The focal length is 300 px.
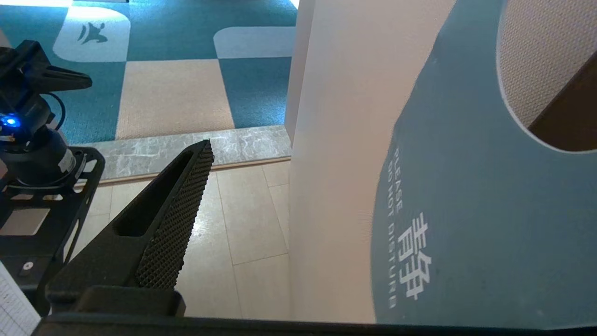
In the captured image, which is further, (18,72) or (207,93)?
(207,93)

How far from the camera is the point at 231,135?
1452 millimetres

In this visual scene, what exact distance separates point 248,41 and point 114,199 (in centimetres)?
149.4

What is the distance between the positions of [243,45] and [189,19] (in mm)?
550

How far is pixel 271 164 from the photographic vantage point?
137.3 centimetres

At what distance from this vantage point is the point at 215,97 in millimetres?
1668

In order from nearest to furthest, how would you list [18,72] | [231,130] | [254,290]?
1. [18,72]
2. [254,290]
3. [231,130]

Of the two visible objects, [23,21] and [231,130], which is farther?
[23,21]

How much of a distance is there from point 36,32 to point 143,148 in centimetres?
137.8

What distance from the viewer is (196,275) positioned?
1002 millimetres

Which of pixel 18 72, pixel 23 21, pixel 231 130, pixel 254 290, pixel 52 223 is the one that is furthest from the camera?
pixel 23 21

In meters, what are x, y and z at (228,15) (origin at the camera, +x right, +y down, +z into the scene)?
(-0.561, -1.232, 2.411)

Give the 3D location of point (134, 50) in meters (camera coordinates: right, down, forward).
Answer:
(-1.036, -0.750, 1.897)

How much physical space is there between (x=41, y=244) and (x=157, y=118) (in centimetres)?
113.6

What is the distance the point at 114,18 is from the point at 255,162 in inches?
68.29

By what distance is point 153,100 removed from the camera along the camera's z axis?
1586 millimetres

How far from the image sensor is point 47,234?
0.478m

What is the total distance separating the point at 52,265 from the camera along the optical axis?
451mm

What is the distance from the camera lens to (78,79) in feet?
1.380

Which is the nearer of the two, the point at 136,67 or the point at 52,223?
the point at 52,223

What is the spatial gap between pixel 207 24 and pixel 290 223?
183.5 centimetres

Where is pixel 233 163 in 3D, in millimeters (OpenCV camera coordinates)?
(-287, -26, 1336)

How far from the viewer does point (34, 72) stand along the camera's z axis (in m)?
0.406
